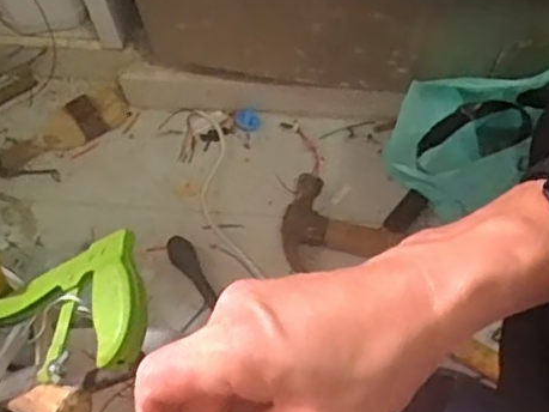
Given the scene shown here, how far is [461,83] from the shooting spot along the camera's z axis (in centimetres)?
68.3

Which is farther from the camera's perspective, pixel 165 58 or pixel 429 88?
pixel 165 58

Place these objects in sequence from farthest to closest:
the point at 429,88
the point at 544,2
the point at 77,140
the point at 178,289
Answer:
the point at 77,140 → the point at 178,289 → the point at 429,88 → the point at 544,2

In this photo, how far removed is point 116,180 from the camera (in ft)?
2.86

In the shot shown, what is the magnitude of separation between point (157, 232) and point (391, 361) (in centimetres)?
58.8

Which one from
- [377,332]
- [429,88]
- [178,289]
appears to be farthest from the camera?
[178,289]

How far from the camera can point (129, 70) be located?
2.836ft

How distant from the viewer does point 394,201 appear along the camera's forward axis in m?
0.84

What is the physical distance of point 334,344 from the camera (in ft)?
0.91

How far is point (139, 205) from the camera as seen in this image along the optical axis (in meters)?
0.85

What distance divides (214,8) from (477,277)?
509mm

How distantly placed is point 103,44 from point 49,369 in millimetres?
483

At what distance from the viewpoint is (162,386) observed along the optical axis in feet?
0.95

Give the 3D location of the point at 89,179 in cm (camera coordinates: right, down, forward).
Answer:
(-23.0, -3.3, 87.2)

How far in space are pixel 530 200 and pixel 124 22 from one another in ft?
2.08

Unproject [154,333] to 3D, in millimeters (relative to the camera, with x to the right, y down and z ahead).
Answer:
(-122, 129, 718)

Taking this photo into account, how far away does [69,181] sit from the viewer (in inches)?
34.30

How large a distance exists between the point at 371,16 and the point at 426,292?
43.2 centimetres

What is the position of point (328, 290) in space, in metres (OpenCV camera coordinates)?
(0.022, 0.035, 0.292)

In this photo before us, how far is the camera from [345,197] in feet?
2.79

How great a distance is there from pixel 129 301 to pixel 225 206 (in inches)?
15.28

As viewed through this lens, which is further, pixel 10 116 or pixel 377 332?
pixel 10 116

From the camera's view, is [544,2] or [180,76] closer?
[544,2]
